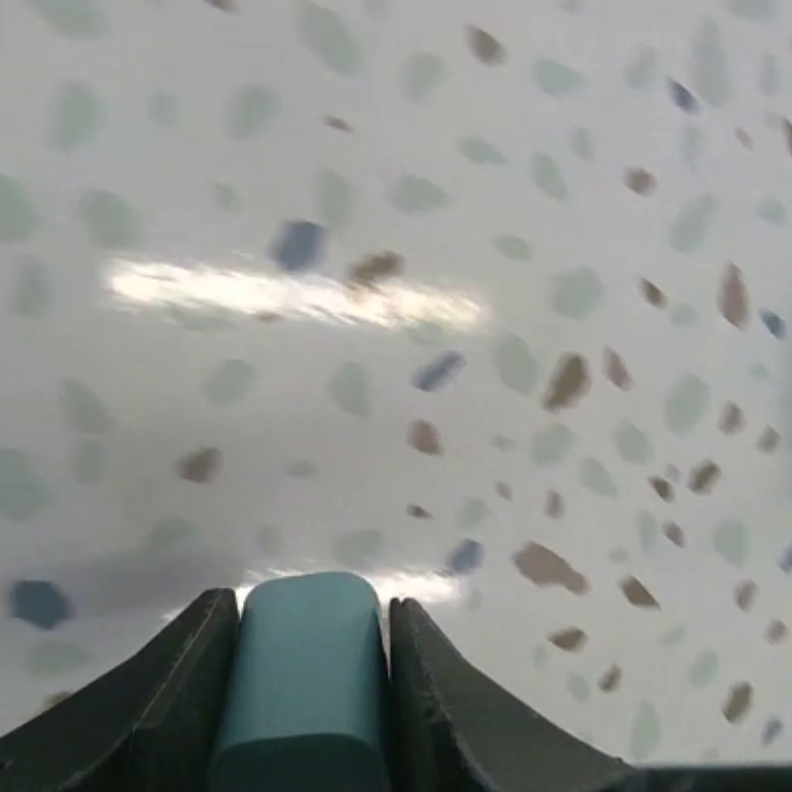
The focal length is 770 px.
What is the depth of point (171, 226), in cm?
19.5
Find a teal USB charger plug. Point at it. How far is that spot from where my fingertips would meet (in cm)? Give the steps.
Where the fingertips would meet: pixel (312, 609), depth ≈ 14.8 cm
Teal USB charger plug: pixel (299, 781), depth ≈ 11.1 cm
Forward = object depth - fingertip depth = 11.1 - 14.8 = -3.7 cm
Right of the fingertips ≈ 0.0 cm
Down from the fingertips ≈ 1.9 cm
Total distance = sqrt(forward^2 + right^2 + down^2) = sqrt((-3.7)^2 + 0.0^2 + 1.9^2) = 4.2 cm
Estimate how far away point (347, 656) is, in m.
0.124
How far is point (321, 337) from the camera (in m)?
0.213
